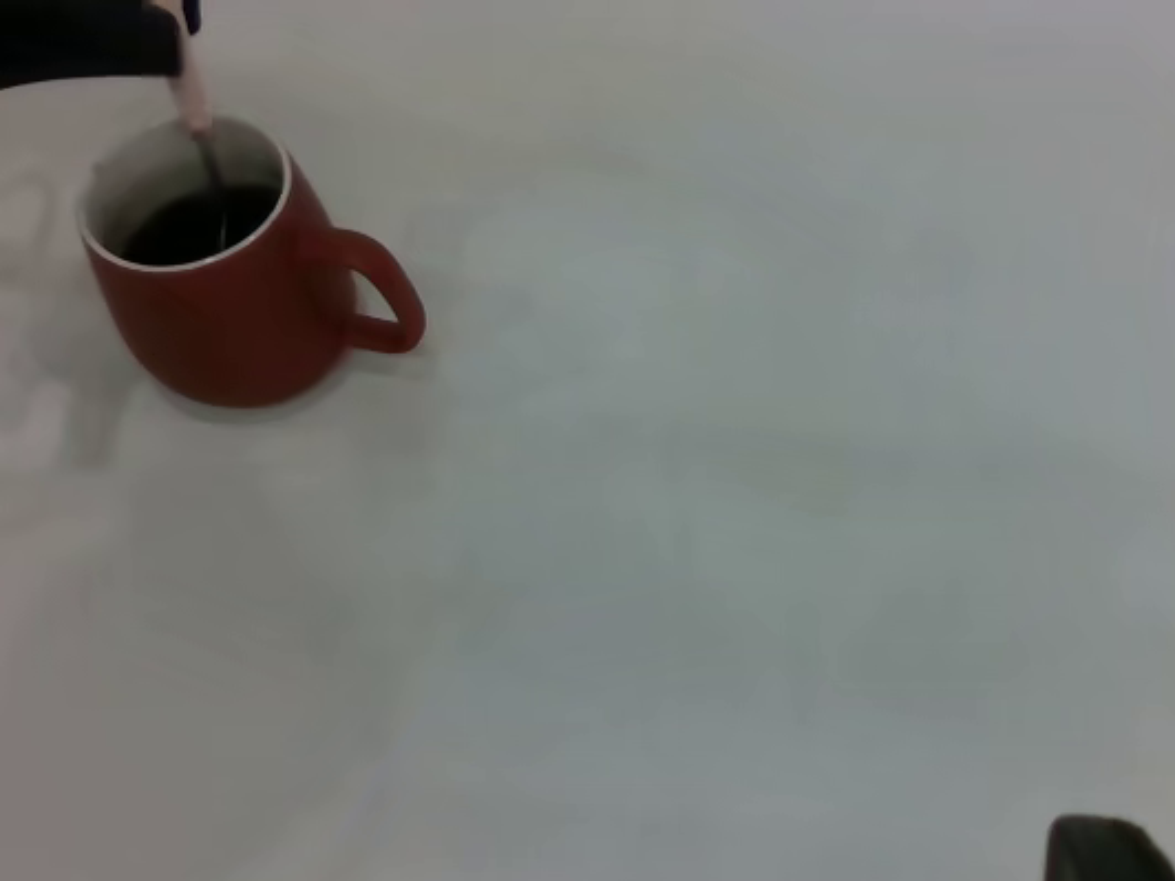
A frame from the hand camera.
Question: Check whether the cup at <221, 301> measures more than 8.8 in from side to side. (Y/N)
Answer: N

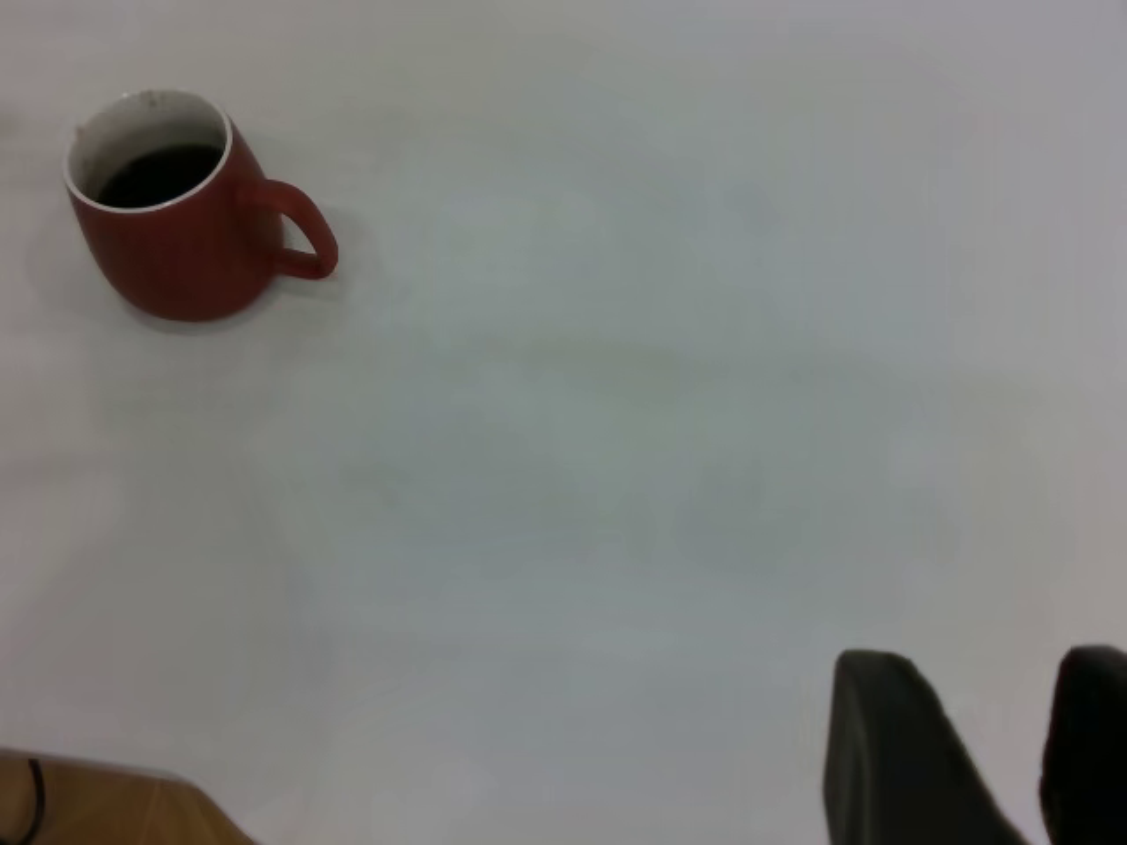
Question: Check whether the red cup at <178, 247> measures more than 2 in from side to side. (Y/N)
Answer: Y

